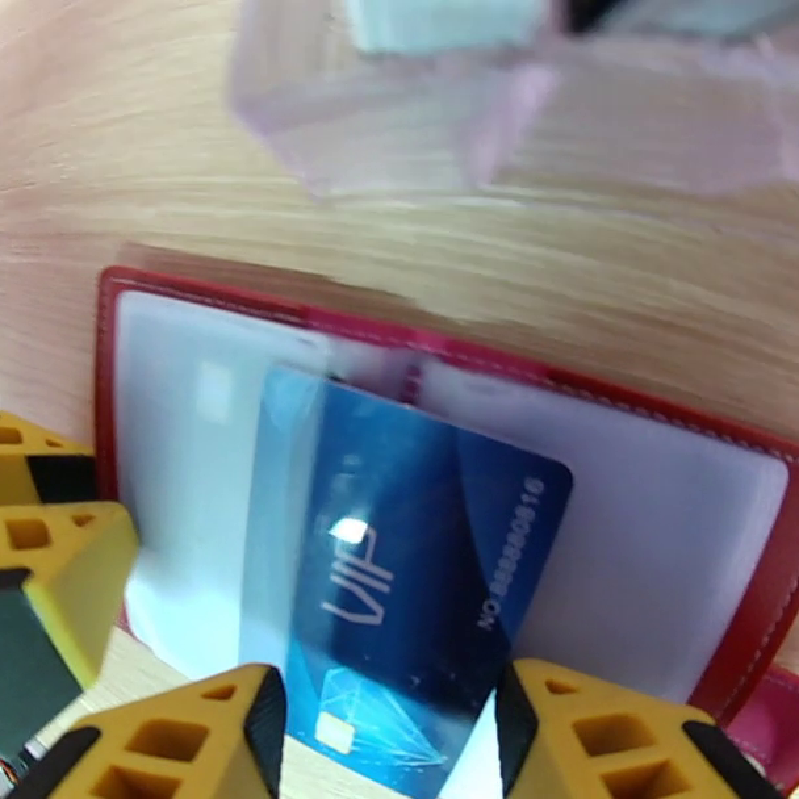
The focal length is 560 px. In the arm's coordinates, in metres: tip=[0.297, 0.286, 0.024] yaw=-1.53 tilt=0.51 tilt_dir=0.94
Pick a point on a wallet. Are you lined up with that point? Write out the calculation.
Wallet: at (699, 528)
Where the gripper would land: (405, 674)
Error right in the picture ≈ 0.047 m
Error up in the picture ≈ 0.033 m
Picture right, in the arm's axes = (cos(yaw), sin(yaw)) = (cos(-1.53), sin(-1.53)) = (0.041, -0.999)
Picture up, in the arm's axes = (-sin(yaw), cos(yaw)) = (0.999, 0.041)
Move = error right · picture right + error up · picture up = 0.047 · (0.041, -0.999) + 0.033 · (0.999, 0.041) = (0.035, -0.046) m
Goal = tip + move = (0.297, 0.286) + (0.035, -0.046) = (0.332, 0.240) m
Distance to move = √(0.035² + (-0.046)²) = 0.058 m
Lined up (within 0.02 m)? 0.058 ≥ 0.02, so no
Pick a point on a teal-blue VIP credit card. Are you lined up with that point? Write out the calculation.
Teal-blue VIP credit card: at (429, 526)
Where the gripper would land: (405, 674)
Error right in the picture ≈ 0.004 m
Error up in the picture ≈ 0.032 m
Picture right, in the arm's axes = (cos(yaw), sin(yaw)) = (cos(-1.53), sin(-1.53)) = (0.041, -0.999)
Picture up, in the arm's axes = (-sin(yaw), cos(yaw)) = (0.999, 0.041)
Move = error right · picture right + error up · picture up = 0.004 · (0.041, -0.999) + 0.032 · (0.999, 0.041) = (0.032, -0.003) m
Goal = tip + move = (0.297, 0.286) + (0.032, -0.003) = (0.329, 0.283) m
Distance to move = √(0.032² + (-0.003)²) = 0.032 m
Lined up (within 0.02 m)? 0.032 ≥ 0.02, so no
